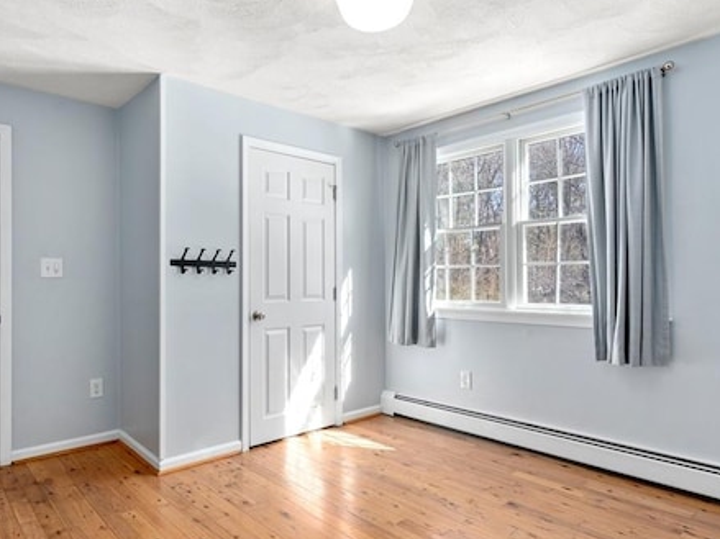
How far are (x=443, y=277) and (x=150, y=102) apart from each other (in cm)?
249

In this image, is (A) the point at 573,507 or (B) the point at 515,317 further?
(B) the point at 515,317

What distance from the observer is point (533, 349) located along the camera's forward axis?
11.5 ft

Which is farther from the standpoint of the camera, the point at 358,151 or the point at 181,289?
the point at 358,151

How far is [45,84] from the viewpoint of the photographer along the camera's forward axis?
3.11 metres

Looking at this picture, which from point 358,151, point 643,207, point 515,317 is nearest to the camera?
point 643,207

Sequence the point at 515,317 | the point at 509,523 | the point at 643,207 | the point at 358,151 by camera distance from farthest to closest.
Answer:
the point at 358,151 > the point at 515,317 > the point at 643,207 > the point at 509,523

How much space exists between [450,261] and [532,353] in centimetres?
96

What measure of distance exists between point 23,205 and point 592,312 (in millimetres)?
3669

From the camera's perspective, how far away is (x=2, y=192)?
9.91 ft

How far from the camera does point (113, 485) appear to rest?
275 centimetres

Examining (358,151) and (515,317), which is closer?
(515,317)

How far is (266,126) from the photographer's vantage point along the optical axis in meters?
3.59

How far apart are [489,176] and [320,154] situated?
1.29m

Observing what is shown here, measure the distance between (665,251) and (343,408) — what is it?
8.17ft

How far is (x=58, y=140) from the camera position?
3.31 m

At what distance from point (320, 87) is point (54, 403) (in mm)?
2778

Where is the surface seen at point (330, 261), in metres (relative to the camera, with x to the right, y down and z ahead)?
(-0.24, -0.06, 4.00)

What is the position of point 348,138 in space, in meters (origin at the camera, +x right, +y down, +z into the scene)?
(-0.11, -1.08, 4.20)

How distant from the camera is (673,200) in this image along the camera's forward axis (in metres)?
2.95

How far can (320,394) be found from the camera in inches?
154

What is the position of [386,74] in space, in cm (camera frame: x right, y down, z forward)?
(15, -120, 316)

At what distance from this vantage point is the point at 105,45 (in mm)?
2628
